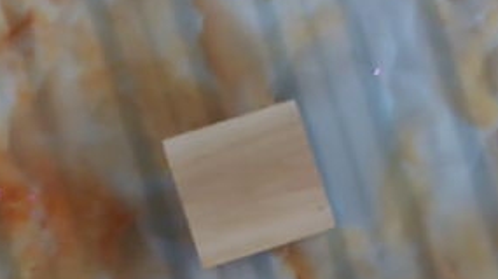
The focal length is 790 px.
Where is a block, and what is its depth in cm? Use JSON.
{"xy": [240, 163], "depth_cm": 33.8}
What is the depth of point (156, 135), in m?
0.397
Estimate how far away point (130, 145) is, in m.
0.396
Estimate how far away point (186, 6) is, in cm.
39.8
